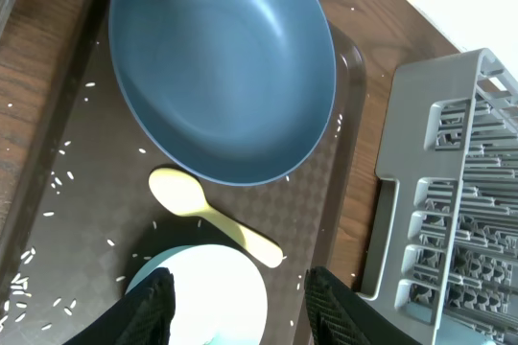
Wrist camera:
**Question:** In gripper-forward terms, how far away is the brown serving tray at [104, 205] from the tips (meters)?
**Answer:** The brown serving tray at [104, 205] is 0.129 m ahead.

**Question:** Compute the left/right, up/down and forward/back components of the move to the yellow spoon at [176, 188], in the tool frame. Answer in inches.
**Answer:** The fingertips will meet the yellow spoon at [176, 188] after a gripper-frame move of 2.0 in to the left, 2.0 in down and 6.1 in forward.

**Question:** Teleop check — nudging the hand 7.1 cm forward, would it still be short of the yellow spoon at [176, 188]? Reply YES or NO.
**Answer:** YES

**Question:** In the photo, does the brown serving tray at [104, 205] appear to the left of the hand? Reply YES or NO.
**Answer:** YES

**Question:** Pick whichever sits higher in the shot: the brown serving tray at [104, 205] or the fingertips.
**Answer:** The brown serving tray at [104, 205] is higher in the shot.

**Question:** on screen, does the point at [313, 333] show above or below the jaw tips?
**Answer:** In the frame, the point at [313, 333] is below the jaw tips.

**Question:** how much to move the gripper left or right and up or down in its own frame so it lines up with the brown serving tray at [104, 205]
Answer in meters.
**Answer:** Aligning the claw with the brown serving tray at [104, 205] in the end effector's frame takes 0.100 m to the left and 0.053 m down.

